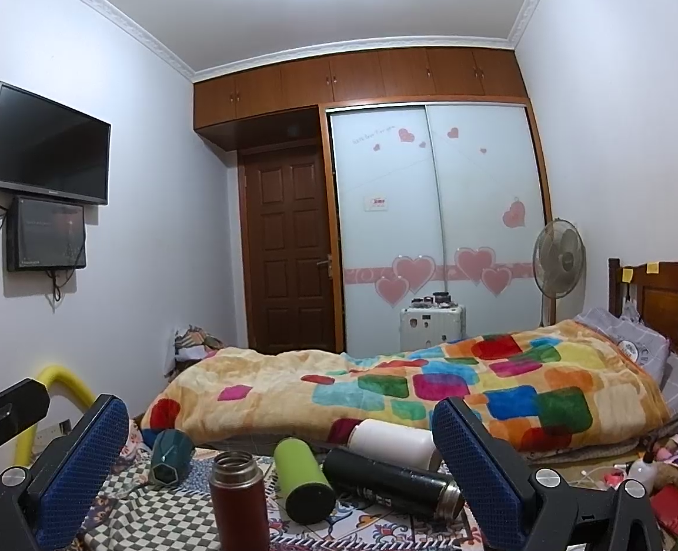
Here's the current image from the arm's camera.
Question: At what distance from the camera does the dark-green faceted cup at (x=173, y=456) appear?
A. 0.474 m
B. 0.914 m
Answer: A

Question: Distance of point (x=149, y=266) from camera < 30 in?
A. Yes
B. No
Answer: B

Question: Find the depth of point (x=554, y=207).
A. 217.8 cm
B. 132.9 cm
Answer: A

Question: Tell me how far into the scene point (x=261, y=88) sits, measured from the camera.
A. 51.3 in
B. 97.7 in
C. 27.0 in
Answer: B

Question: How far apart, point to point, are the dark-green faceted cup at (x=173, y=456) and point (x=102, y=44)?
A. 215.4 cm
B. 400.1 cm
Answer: A

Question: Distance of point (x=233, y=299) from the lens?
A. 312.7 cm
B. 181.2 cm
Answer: A

